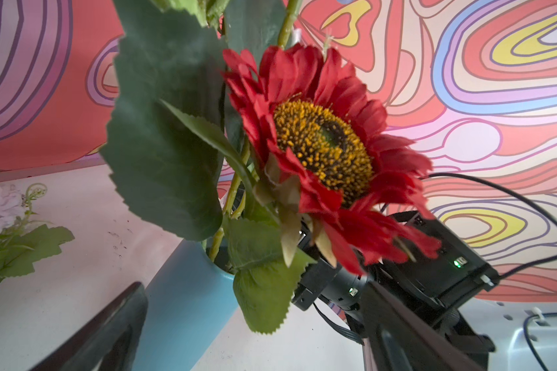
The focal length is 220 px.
Query: Put a dot at the midpoint of the green leaf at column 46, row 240 and the blue vase: is the blue vase to the dot's right or left?
Result: right
Query: Relative to the blue vase, does the gripper go toward or away from it when sliding slightly left in the camera's view?
Result: toward
Query: For the green leaf to come late in a sideways sweep across the picture, which side should the sweep start on, left or right?
Result: right
